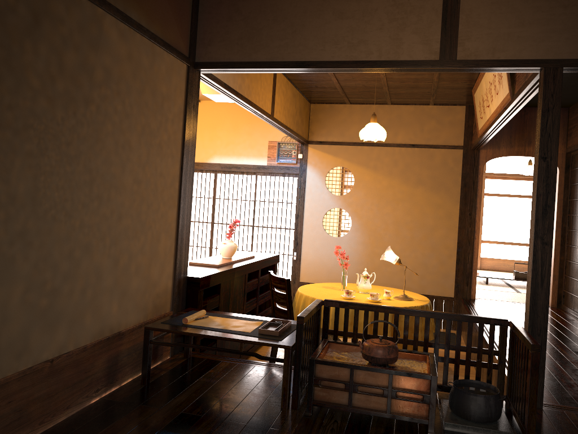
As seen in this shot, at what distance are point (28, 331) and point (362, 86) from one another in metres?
4.90

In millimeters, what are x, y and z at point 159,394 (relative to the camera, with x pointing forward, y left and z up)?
(2766, 716, -1058)

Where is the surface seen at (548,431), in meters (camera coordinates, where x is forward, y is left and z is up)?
(2.61, -1.35, -1.19)

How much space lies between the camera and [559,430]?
262 centimetres

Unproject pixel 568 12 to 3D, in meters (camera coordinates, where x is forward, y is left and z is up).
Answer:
(2.95, -1.65, 1.12)

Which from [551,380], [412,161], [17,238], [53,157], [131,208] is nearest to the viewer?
[17,238]

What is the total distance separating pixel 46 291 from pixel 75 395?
1.96 ft

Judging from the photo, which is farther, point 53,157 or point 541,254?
point 541,254

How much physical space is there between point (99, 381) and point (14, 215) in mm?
1094

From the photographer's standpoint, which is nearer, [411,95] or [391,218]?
[411,95]

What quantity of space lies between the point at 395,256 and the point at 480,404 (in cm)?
677

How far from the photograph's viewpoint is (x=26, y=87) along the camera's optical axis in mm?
2053

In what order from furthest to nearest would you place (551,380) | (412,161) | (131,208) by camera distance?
(412,161) > (551,380) > (131,208)

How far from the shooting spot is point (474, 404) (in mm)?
2546

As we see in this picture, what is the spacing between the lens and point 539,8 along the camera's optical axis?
2987mm

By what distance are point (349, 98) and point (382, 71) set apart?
3.59 m

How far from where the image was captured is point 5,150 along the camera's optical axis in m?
1.97

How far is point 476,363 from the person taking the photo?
299cm

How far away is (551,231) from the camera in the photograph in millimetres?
2935

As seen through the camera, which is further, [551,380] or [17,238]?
[551,380]

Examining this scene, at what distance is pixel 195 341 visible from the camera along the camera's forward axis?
142 inches

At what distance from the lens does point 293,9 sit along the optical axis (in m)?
3.36

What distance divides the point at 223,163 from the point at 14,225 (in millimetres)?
5602
